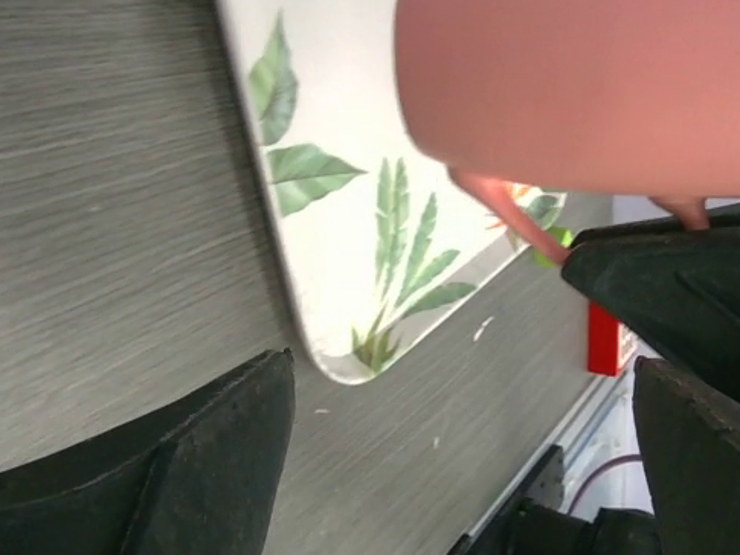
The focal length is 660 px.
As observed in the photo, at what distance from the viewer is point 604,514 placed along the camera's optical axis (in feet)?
1.66

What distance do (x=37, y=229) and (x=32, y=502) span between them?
0.18 metres

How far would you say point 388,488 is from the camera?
1.347ft

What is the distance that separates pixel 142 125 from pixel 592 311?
19.80 inches

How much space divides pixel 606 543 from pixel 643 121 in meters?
0.42

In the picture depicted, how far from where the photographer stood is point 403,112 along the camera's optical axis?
19.2cm

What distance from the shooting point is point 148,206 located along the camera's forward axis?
0.861ft

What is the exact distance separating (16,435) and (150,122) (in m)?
0.12

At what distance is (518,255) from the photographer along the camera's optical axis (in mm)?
507

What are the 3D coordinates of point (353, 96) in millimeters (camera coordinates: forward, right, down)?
(331, -7, -89)

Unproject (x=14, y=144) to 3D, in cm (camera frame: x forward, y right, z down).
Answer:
(22.5, -10.9, -4.2)

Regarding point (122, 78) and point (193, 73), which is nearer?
point (122, 78)

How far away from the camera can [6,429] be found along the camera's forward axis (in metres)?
0.23

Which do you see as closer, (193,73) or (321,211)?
(193,73)

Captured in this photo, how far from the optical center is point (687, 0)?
0.14 meters

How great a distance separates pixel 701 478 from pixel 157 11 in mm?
241

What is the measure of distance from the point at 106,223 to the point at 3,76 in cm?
5.5

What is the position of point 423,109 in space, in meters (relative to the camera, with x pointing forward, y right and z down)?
(0.186, 0.016, -0.047)

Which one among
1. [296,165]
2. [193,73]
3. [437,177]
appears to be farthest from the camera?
[437,177]

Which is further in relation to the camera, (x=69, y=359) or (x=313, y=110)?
(x=313, y=110)

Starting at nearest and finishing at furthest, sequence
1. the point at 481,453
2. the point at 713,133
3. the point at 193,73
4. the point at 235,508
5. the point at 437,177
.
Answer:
the point at 235,508 < the point at 713,133 < the point at 193,73 < the point at 437,177 < the point at 481,453

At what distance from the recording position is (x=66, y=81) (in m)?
0.23

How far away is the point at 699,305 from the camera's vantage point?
0.19 meters
